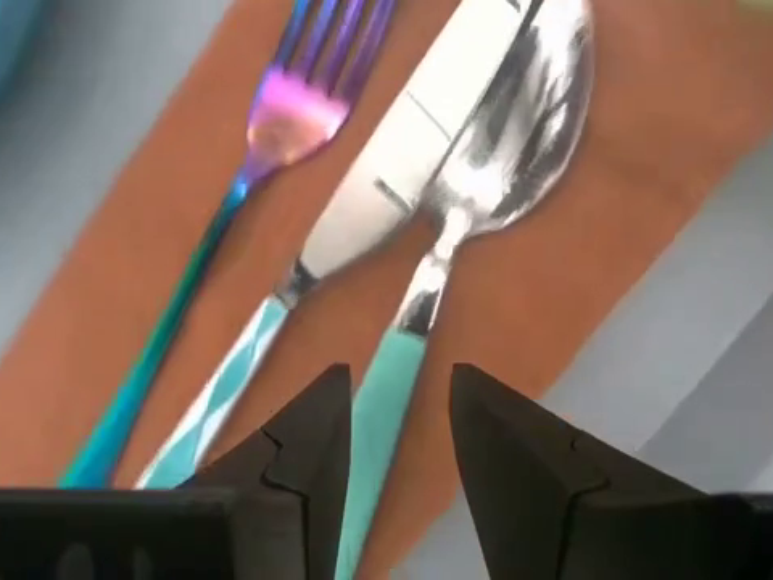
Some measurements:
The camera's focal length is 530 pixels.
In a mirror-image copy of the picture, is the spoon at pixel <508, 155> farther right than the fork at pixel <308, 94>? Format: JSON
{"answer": "no"}
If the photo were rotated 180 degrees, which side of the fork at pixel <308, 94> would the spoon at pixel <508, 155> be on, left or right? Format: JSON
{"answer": "left"}
